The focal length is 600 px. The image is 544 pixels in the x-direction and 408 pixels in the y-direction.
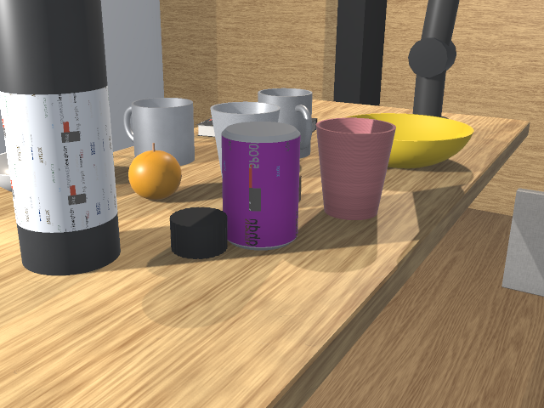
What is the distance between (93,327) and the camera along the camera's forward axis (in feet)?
1.41

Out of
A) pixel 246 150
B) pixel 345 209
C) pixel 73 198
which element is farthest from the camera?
pixel 345 209

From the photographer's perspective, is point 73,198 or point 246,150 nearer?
point 73,198

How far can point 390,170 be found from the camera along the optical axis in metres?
0.83

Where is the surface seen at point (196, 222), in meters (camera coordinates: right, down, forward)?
(-0.069, 0.017, 0.545)

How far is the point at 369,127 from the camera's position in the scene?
2.209ft

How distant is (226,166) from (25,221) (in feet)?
0.59

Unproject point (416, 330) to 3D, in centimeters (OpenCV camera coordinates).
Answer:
(52.2, 45.7, 218.3)

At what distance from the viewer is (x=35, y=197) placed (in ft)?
1.60

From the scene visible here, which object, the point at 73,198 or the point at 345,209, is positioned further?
the point at 345,209

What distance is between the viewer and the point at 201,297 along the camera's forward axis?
47.6 cm

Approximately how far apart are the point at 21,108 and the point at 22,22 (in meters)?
0.07

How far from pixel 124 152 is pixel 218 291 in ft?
1.58

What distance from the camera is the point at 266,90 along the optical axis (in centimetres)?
90.8

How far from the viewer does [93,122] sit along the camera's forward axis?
19.13 inches

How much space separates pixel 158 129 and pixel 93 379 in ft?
1.61

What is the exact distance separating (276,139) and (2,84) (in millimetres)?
229

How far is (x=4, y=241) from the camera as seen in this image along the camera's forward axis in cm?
57.7

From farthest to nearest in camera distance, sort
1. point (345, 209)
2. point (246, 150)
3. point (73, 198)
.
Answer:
point (345, 209) > point (246, 150) > point (73, 198)

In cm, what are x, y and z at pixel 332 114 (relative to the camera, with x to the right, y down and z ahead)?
(12.3, -18.1, 121.2)

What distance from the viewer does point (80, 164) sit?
19.13 inches

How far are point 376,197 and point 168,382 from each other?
0.34 m
